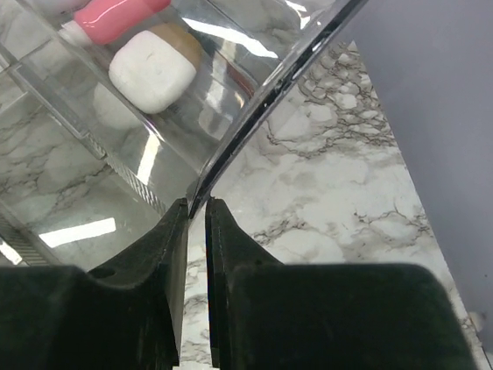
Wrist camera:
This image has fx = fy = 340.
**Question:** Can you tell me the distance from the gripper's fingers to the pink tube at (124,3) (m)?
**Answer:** 0.191

